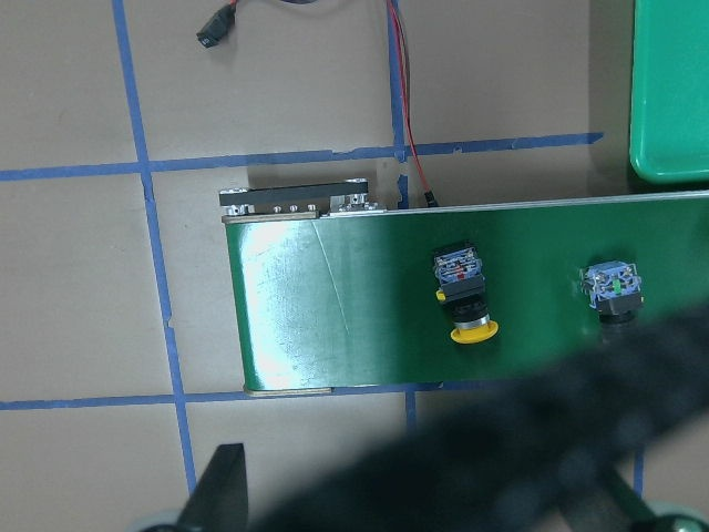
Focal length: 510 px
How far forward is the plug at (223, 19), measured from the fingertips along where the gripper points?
30.4 cm
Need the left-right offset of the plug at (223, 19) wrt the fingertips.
Left 12.9 cm
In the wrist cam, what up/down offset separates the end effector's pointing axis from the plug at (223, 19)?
Up 23.6 cm
